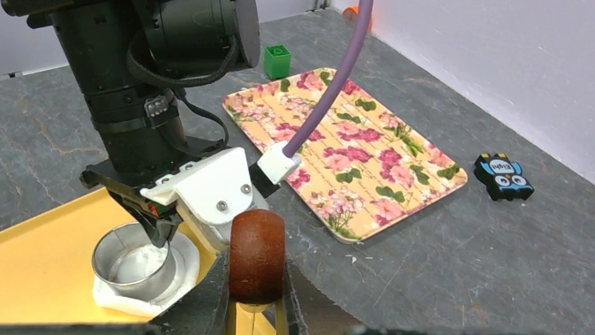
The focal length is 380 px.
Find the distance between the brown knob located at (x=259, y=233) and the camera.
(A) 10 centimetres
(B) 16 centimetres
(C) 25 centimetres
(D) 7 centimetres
A
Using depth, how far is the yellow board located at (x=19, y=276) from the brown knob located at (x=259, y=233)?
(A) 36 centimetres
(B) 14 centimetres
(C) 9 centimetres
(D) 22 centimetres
A
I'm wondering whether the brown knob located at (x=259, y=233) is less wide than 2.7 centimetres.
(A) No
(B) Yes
B
